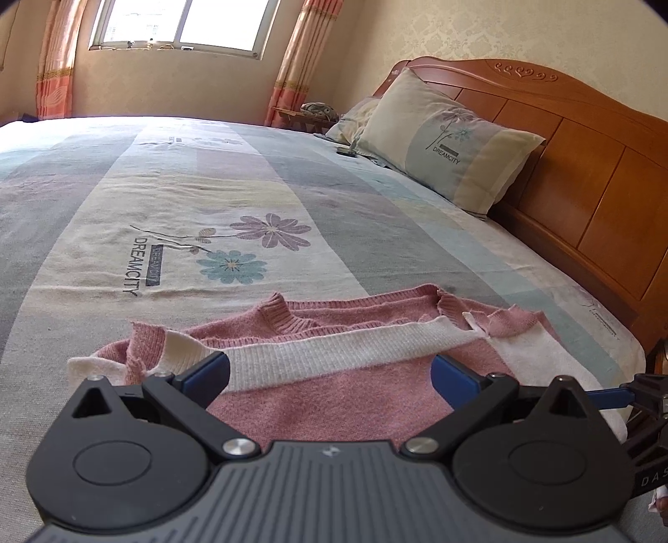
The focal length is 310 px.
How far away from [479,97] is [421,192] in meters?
0.626

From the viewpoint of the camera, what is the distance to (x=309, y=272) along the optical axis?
1.131 feet

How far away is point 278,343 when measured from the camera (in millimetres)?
217

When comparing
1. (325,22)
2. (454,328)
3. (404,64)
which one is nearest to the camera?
(454,328)

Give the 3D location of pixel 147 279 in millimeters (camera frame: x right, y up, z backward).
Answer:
(-169, 3, -252)

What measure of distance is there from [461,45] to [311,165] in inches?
48.97

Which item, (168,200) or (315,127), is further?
(315,127)

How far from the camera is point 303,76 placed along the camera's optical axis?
1991 millimetres

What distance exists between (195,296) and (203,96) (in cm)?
232.8

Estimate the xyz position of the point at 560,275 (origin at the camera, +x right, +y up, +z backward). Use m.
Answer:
(0.609, 0.017, -0.659)

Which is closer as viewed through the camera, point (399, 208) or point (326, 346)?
point (326, 346)

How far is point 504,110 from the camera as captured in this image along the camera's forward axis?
924mm

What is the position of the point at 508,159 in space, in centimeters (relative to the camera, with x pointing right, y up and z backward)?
(53.3, 36.8, -76.9)

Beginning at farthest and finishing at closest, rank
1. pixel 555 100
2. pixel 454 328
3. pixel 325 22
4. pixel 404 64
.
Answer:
pixel 325 22, pixel 404 64, pixel 555 100, pixel 454 328

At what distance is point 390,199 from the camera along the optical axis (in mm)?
694

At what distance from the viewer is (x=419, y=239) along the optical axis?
1.753ft

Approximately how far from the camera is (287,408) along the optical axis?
0.570 feet

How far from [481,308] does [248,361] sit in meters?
0.295

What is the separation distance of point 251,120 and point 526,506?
102.43 inches

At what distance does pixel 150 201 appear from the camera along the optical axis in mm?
375

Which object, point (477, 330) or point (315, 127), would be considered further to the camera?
point (315, 127)

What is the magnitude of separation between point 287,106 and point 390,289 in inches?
86.95

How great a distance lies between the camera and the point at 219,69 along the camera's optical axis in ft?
6.025
